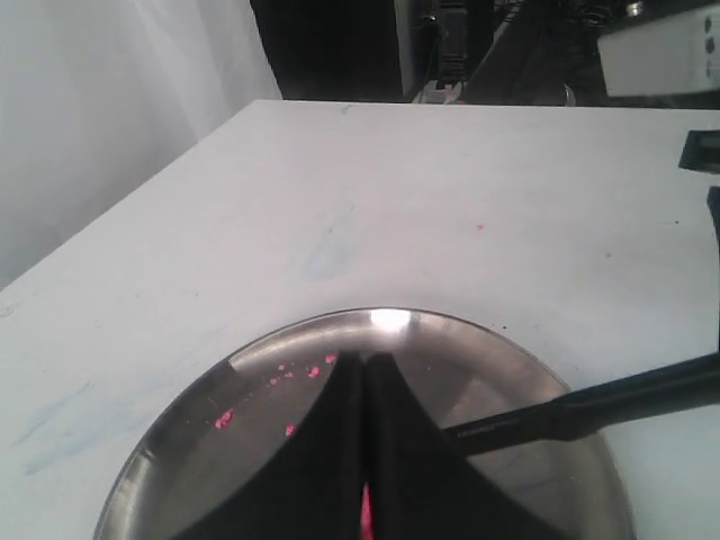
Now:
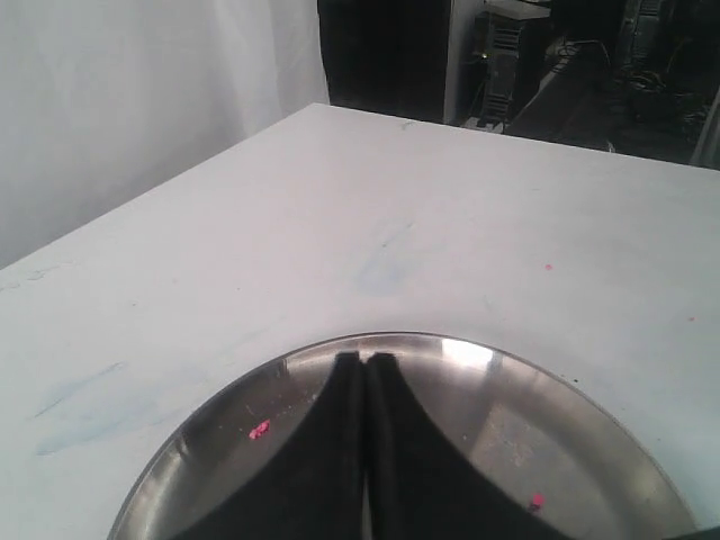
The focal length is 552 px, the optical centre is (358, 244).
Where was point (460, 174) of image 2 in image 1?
[398, 150]
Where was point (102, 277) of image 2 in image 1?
[68, 303]
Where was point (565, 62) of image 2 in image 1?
[516, 10]
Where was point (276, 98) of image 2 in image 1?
[218, 100]
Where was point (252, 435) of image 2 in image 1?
[218, 425]
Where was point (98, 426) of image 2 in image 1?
[79, 441]
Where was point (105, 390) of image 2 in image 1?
[81, 407]
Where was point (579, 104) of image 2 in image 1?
[535, 50]
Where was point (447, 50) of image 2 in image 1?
[394, 17]
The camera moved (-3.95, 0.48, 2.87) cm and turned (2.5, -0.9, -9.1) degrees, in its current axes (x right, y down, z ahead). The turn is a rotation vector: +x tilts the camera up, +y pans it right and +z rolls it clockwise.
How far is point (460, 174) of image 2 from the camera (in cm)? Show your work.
In image 1: (398, 150)
Lens distortion: small
With the camera's turn undone = (398, 150) rotated by (-2.5, 0.9, 9.1) degrees = (419, 183)
Parallax in x = 419 - 460 = -41 px
Pixels from centre = 419 - 358 = 61 px
Depth = (focal length * move right - pixels from centre * move ahead) / parallax = (552 * (-3.95) - 61 * 2.87) / (-41) = (-2180.4 - 175.07) / (-41) = -2355.47 / (-41) = 57.5 cm
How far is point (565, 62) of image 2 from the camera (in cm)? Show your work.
In image 1: (516, 10)
Lens distortion: small
With the camera's turn undone = (516, 10) rotated by (-2.5, 0.9, 9.1) degrees = (556, 65)
Parallax in x = 556 - 565 = -9 px, too small to triangulate
Depth: about 311.9 cm
